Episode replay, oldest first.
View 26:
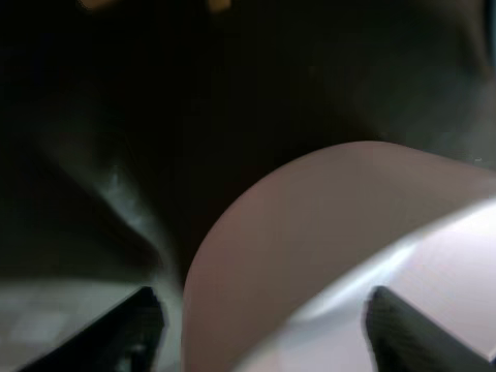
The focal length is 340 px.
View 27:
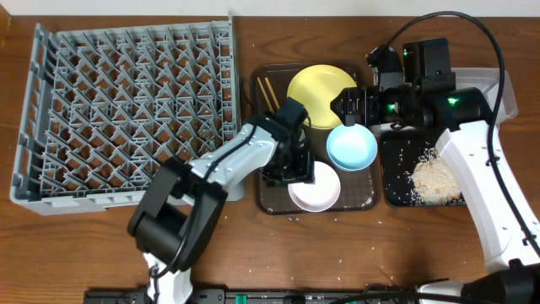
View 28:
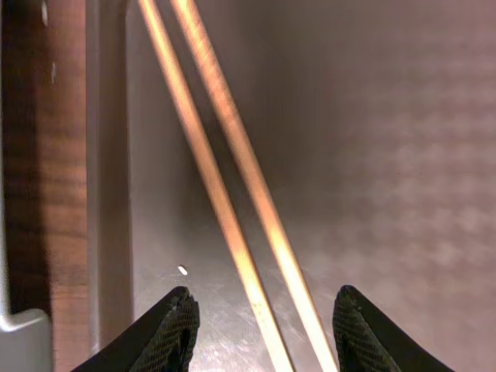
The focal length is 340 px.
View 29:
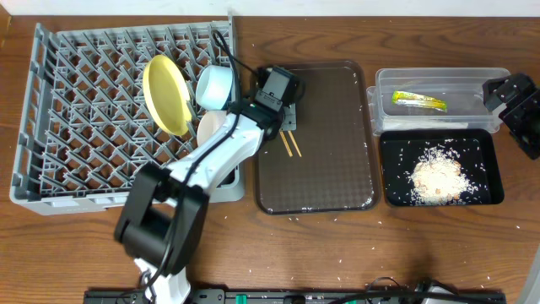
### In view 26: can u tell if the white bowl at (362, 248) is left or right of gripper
right

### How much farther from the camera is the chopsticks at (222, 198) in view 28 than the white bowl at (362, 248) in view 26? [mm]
106 millimeters

